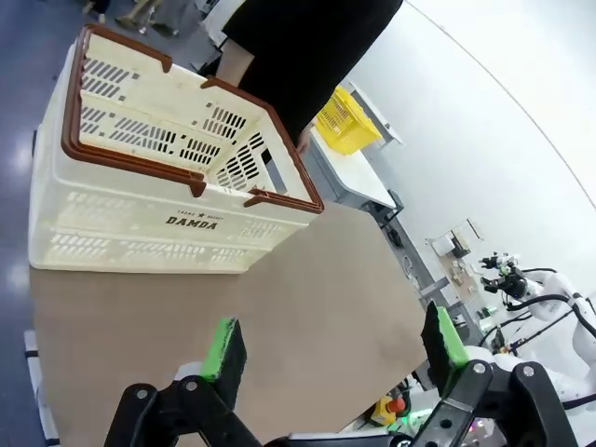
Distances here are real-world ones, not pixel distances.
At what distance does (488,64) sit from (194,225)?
4.786m

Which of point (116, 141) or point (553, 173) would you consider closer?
point (116, 141)

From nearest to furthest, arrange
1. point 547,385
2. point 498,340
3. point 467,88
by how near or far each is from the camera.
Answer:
1. point 547,385
2. point 498,340
3. point 467,88

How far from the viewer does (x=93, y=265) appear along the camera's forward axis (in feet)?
1.259

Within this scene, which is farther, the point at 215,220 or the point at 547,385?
the point at 215,220

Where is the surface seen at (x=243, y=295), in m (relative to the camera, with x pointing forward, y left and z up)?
(0.589, 0.107, -0.100)

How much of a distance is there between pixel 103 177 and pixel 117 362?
0.765ft

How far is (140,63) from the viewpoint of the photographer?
0.404 m

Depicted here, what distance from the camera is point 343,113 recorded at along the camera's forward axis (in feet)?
4.855

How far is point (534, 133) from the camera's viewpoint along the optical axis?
3.483 m

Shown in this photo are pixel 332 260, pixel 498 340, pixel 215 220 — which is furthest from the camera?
pixel 498 340

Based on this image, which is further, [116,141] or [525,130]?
[525,130]

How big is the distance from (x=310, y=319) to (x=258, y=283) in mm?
142

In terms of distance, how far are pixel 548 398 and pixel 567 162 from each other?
15.469 feet

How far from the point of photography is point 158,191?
320mm

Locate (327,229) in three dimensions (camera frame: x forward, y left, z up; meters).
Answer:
(0.979, -0.070, 0.030)

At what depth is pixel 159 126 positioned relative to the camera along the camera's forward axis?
52.9 cm

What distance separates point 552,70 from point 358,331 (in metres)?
4.682

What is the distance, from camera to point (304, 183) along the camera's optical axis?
54.1 cm

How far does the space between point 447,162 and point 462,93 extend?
992 millimetres

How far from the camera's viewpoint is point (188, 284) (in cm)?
51.3

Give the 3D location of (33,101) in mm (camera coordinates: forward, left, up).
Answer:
(1284, 1459, 744)

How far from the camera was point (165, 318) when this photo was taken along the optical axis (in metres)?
0.446
